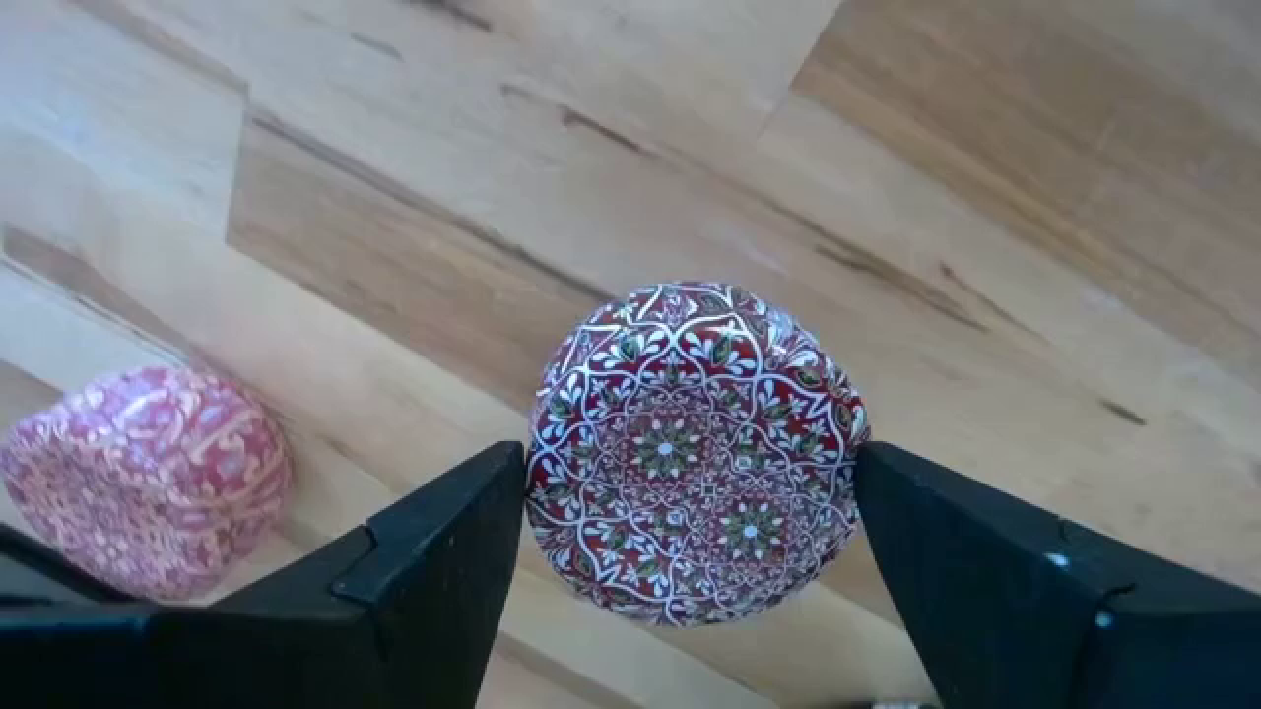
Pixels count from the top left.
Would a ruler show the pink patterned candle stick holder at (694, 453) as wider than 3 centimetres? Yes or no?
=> yes
